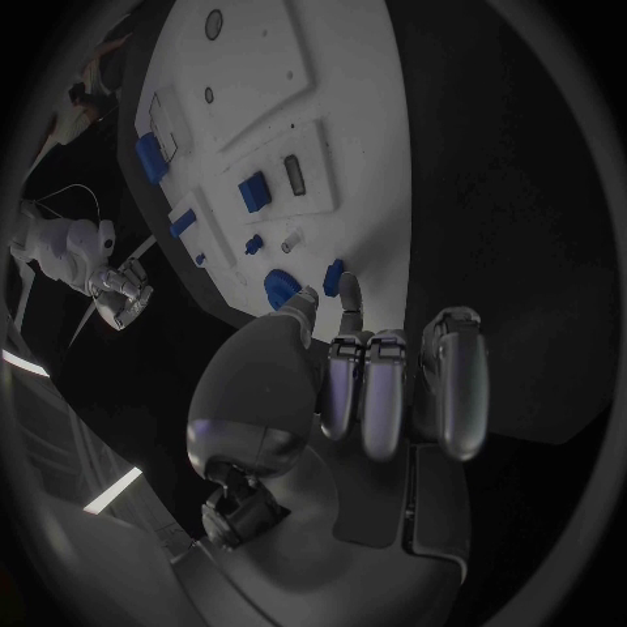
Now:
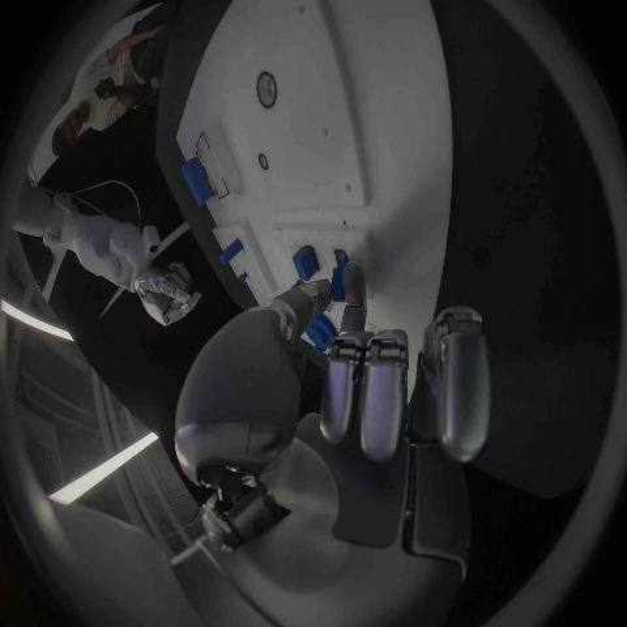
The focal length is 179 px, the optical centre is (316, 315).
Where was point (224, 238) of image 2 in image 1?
[176, 213]
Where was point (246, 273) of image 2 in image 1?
[203, 254]
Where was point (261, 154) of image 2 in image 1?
[207, 88]
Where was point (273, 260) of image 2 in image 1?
[227, 222]
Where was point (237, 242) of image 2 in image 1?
[189, 213]
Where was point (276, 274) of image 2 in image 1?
[231, 239]
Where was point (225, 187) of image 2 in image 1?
[174, 143]
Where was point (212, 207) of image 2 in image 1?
[167, 187]
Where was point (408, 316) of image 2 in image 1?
[379, 222]
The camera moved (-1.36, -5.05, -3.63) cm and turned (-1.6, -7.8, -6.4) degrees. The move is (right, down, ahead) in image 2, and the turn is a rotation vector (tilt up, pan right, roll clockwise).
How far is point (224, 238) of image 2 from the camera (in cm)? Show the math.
Same point in image 1: (176, 213)
Lens distortion: too large to triangulate
Depth ≈ 29.9 cm
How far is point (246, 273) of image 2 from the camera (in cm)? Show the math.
Same point in image 1: (203, 254)
Lens distortion: too large to triangulate
Depth ≈ 32.9 cm
